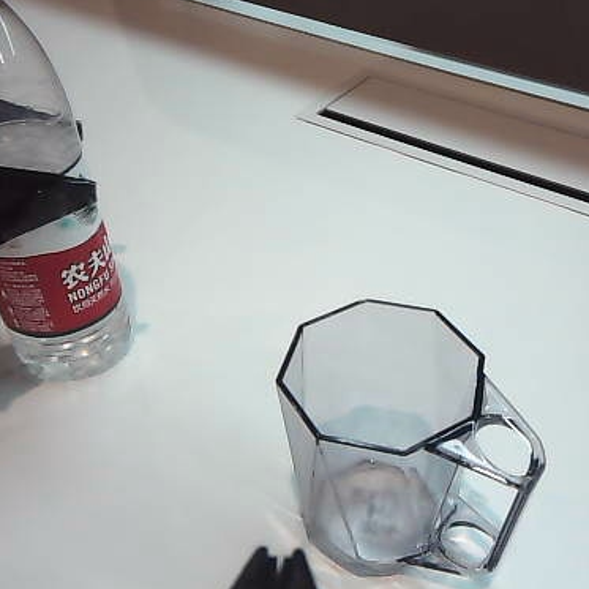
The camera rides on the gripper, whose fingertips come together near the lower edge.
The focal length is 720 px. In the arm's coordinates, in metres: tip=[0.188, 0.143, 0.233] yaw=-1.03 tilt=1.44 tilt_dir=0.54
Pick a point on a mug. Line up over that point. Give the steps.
Mug: pixel (381, 428)
Spot straight below the gripper: below the picture
Gap right in the picture ≈ 0.026 m
Gap up in the picture ≈ 0.173 m
Picture right, in the arm's axes = (cos(yaw), sin(yaw)) = (cos(-1.03), sin(-1.03)) = (0.515, -0.857)
Picture up, in the arm's axes = (-sin(yaw), cos(yaw)) = (0.857, 0.515)
Move = gap right · picture right + gap up · picture up = 0.026 · (0.515, -0.857) + 0.173 · (0.857, 0.515) = (0.162, 0.067) m
Target = tip + move = (0.188, 0.143) + (0.162, 0.067) = (0.350, 0.210) m
Length of the move = √(0.162² + 0.067²) = 0.175 m
Lined up before moving (within 0.02 m)? 0.175 ≥ 0.02, so no
